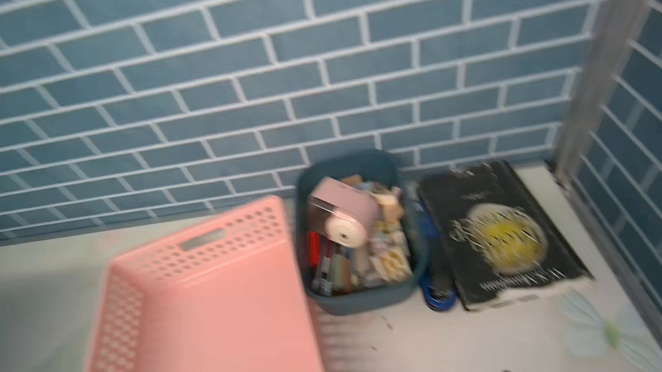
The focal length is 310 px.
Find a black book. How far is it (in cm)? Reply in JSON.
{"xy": [510, 255], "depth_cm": 40.9}
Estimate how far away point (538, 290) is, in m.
0.376
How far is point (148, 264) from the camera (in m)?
0.462
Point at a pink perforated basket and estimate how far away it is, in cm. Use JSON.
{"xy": [204, 317], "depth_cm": 44.9}
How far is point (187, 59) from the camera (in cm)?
43.4
